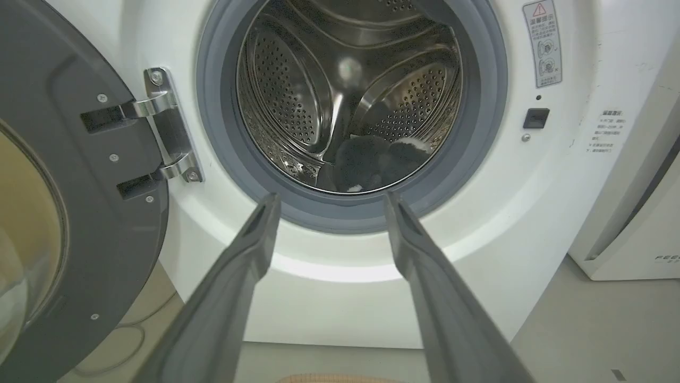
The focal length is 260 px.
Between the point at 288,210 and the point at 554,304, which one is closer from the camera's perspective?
the point at 288,210

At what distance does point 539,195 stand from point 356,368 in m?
0.455

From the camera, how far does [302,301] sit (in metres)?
0.445

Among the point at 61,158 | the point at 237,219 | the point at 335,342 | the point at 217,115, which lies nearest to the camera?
the point at 61,158

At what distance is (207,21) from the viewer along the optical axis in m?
0.255

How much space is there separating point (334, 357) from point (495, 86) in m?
0.554

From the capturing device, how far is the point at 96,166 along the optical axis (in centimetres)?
24.8

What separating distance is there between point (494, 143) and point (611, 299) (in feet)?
2.156

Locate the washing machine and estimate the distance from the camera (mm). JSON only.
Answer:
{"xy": [329, 298], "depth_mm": 436}

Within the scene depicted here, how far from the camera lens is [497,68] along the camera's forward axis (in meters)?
0.256

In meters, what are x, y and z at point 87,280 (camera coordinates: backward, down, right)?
(-0.276, 0.105, -0.277)

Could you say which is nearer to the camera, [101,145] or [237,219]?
[101,145]

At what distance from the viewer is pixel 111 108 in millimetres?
255

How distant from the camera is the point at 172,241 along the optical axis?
39.2 cm

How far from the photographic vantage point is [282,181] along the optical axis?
425 millimetres

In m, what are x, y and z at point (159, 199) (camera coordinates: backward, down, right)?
(-0.299, 0.016, -0.208)

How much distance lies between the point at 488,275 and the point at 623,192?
0.453m

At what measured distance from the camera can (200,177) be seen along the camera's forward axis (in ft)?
1.141
